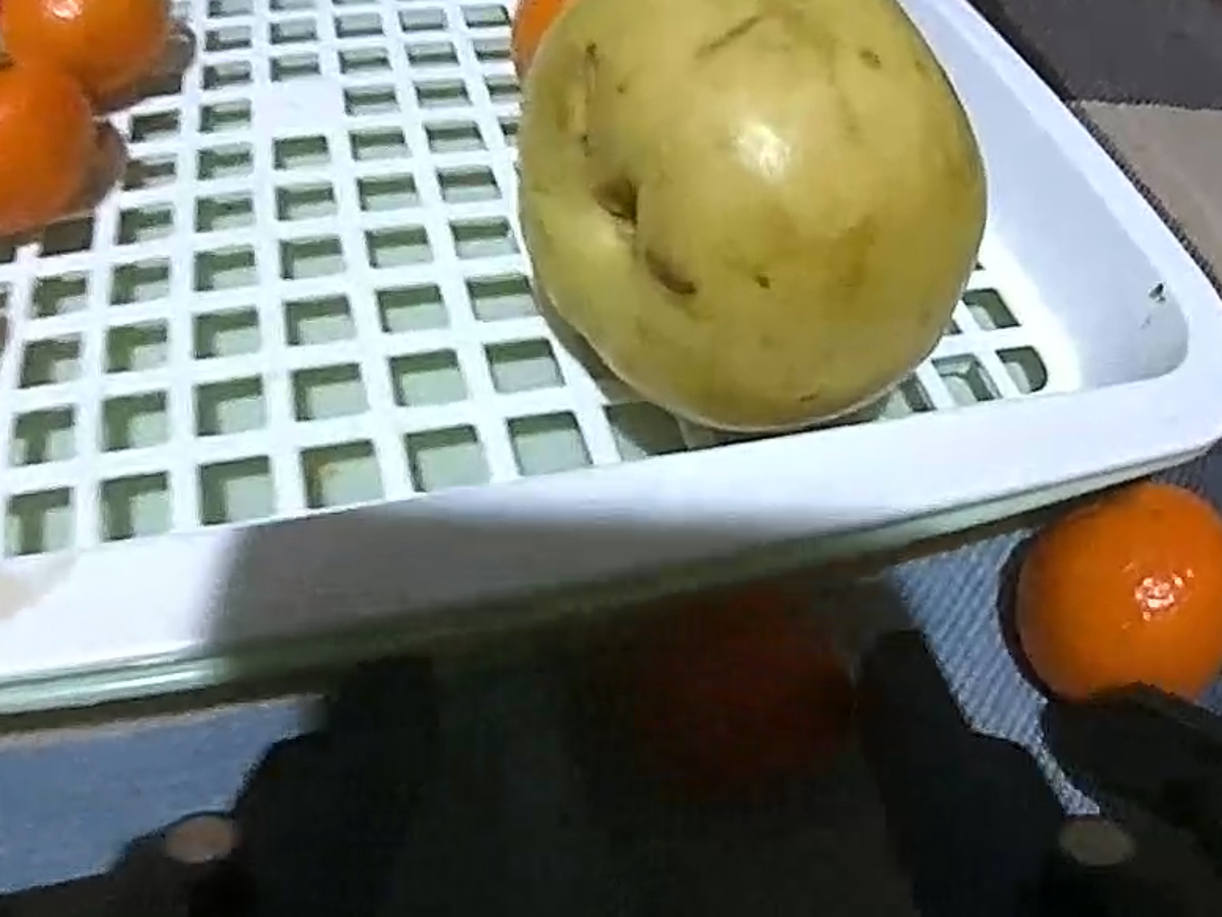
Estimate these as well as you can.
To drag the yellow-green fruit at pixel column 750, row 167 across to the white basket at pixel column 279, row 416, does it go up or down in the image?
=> down
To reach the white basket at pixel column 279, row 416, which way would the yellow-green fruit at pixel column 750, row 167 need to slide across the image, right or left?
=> left
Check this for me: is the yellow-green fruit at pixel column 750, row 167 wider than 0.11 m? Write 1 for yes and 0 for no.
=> 0
